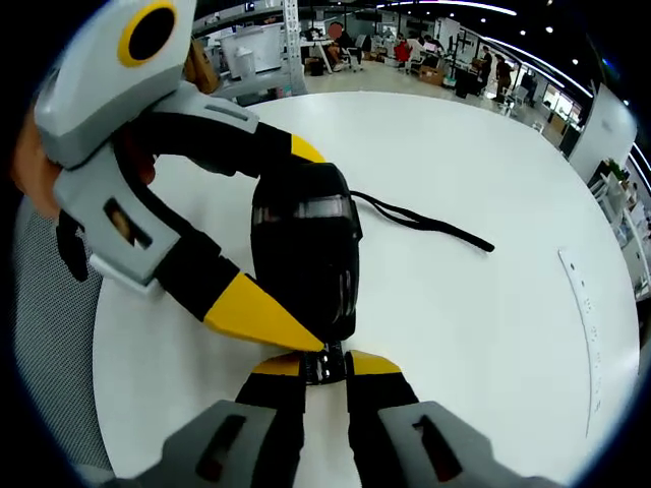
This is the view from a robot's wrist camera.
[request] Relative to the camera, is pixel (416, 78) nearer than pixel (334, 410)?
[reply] no
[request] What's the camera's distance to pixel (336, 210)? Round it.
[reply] It's about 0.08 m away.
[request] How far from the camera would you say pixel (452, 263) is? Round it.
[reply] Close to 0.15 m.
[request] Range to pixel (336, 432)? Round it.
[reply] 0.09 m from the camera.
